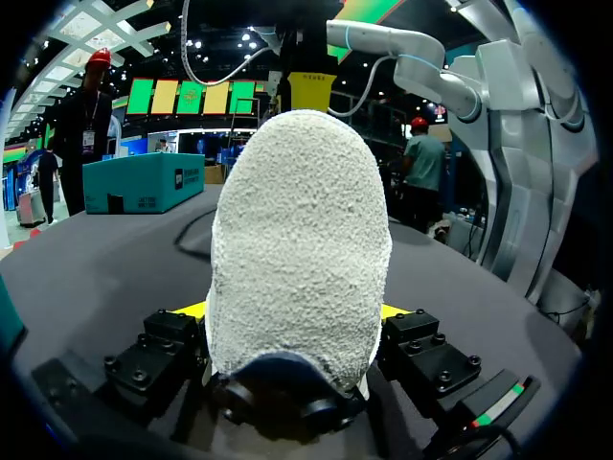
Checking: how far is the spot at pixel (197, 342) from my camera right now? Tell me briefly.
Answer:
It's 6.8 centimetres away.
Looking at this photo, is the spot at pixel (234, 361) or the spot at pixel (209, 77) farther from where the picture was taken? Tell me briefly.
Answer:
Looks like the spot at pixel (209, 77).
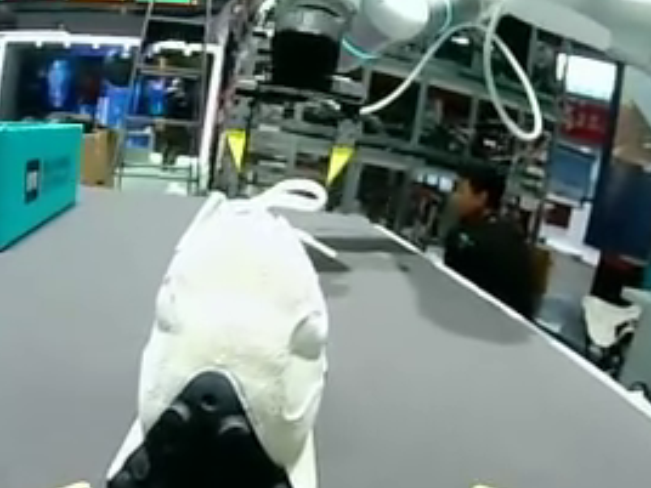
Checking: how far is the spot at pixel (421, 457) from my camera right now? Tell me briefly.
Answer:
It's 26.9 centimetres away.
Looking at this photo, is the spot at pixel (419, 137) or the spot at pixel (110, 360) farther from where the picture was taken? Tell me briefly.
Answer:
Looks like the spot at pixel (419, 137).
